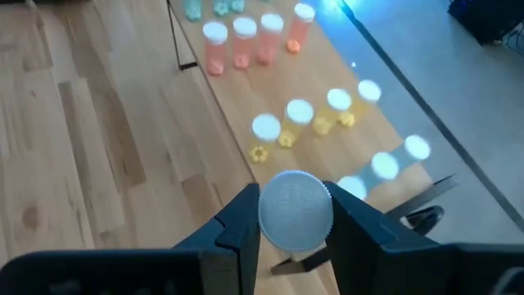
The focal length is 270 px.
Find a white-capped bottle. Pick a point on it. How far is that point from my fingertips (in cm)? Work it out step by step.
Where the fingertips would meet: at (293, 193), depth ~ 10.9 cm
White-capped bottle: at (295, 220), depth ~ 8.7 cm
Forward = object depth - fingertip depth = 8.7 - 10.9 = -2.2 cm
Right of the fingertips ~ -0.1 cm
Down from the fingertips ~ 0.5 cm
Distance = sqrt(forward**2 + right**2 + down**2) = sqrt((-2.2)**2 + (-0.1)**2 + 0.5**2) = 2.3 cm
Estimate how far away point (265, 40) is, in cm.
31.8
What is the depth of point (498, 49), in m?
2.191
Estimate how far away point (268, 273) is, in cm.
37.6
